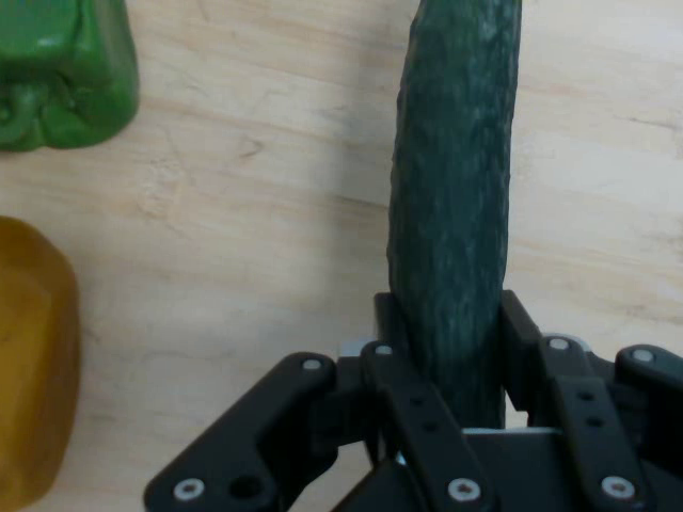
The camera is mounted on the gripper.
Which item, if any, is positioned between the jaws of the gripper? A cucumber
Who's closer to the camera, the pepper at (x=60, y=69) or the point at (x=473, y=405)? The point at (x=473, y=405).
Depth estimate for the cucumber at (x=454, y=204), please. Approximately 17.2 cm.
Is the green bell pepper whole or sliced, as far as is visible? Whole
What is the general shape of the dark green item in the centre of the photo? Long and cylindrical
